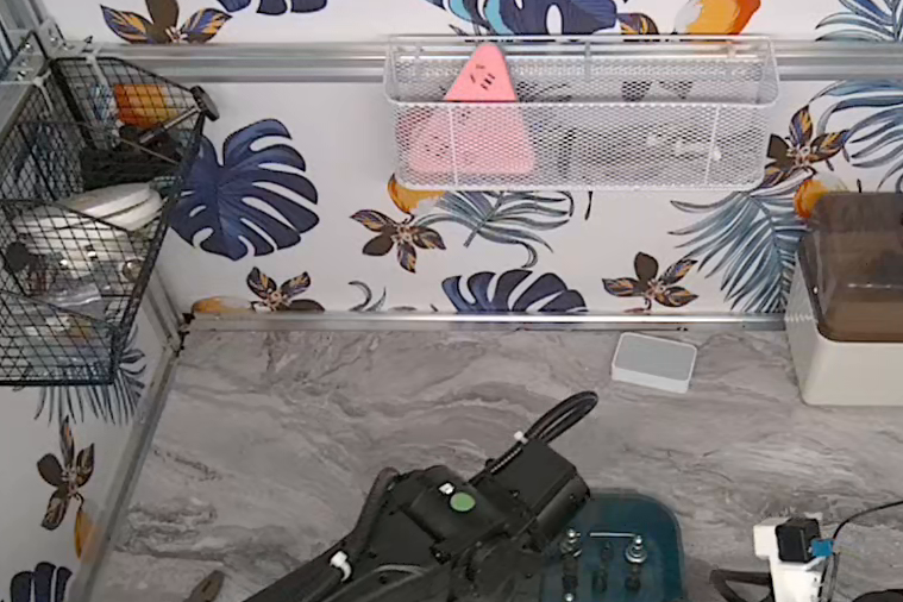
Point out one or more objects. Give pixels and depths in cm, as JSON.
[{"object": "pink triangle item", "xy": [481, 130], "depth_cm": 93.5}, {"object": "small white square box", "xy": [658, 362], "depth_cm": 117.4}, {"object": "black wire basket", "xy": [37, 240], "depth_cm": 82.6}, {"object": "white box with brown lid", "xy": [898, 299], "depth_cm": 104.6}]
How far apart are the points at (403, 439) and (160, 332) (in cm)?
40.8
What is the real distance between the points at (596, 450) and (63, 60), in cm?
72.5
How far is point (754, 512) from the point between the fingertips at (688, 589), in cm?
26.0
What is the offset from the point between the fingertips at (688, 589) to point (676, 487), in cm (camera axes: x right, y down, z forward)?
2.6, -7.5, 25.4
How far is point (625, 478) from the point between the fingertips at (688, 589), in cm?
28.8
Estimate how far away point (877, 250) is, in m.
1.036
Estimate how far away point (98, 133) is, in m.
1.009
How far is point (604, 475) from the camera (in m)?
1.081
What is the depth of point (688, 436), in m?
1.115
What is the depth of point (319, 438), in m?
1.114
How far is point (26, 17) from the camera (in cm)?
89.7
